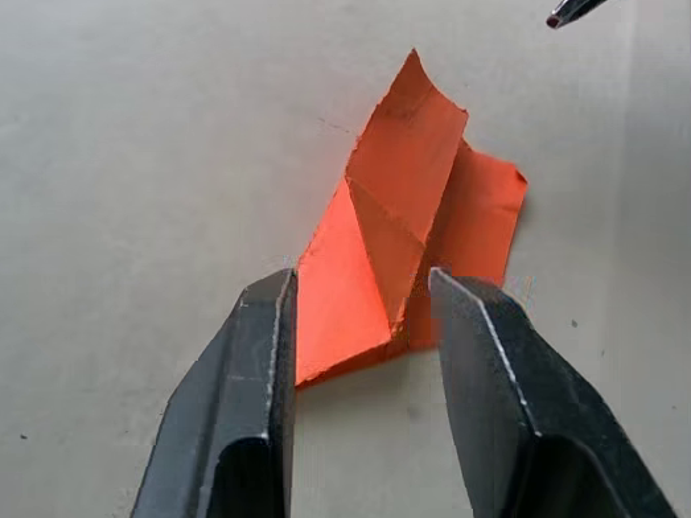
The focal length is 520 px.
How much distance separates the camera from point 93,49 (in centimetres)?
17.2

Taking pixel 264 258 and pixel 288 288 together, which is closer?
pixel 288 288

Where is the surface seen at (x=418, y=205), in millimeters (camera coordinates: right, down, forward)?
(25, -18, 180)

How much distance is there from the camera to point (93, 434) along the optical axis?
0.126 m

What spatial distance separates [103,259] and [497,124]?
0.568 ft

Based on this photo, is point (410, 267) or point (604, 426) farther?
point (410, 267)

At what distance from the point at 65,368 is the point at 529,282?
0.157 m

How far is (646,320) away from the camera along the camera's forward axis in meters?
0.211

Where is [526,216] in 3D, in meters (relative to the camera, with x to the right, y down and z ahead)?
(0.073, -0.017, 0.213)

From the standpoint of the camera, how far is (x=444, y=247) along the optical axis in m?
0.193

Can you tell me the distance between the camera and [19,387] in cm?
12.4

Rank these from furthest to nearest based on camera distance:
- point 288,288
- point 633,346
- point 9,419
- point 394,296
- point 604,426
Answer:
point 633,346 → point 394,296 → point 9,419 → point 288,288 → point 604,426

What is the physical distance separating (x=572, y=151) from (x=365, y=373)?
0.509 feet

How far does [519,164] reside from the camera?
0.226 m

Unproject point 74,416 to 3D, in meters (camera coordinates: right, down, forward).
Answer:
(-0.067, 0.039, 0.126)

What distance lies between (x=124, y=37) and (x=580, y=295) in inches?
7.65

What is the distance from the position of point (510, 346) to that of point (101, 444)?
105 millimetres

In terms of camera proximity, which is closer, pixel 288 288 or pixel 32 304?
pixel 288 288

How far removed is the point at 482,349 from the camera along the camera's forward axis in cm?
7.4

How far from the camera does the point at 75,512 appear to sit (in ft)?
0.386

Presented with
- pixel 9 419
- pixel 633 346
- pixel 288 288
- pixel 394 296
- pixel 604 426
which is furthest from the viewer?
pixel 633 346

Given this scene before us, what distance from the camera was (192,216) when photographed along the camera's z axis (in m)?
0.160

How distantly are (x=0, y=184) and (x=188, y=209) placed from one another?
2.04 inches
